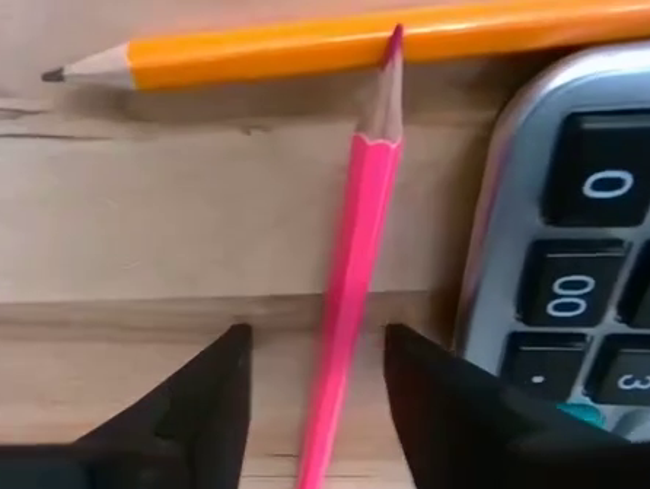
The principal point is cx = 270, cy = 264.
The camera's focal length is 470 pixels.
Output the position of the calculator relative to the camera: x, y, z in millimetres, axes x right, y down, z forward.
(57, -7, 78)
